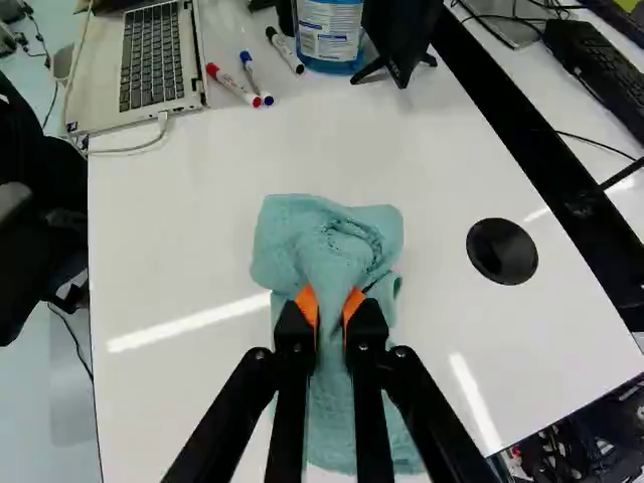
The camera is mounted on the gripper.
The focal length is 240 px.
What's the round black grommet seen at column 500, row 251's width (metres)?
Somewhere near 0.091 m.

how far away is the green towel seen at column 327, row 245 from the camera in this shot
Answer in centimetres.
Close to 15.2 cm.

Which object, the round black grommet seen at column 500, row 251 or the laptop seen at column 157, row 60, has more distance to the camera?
Probably the laptop.

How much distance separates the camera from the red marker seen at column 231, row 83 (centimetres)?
Around 37.7 cm.

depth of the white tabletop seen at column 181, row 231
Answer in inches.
The white tabletop seen at column 181, row 231 sits about 12.1 in away.

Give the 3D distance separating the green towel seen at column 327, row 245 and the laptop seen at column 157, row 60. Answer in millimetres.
Close to 492 mm.

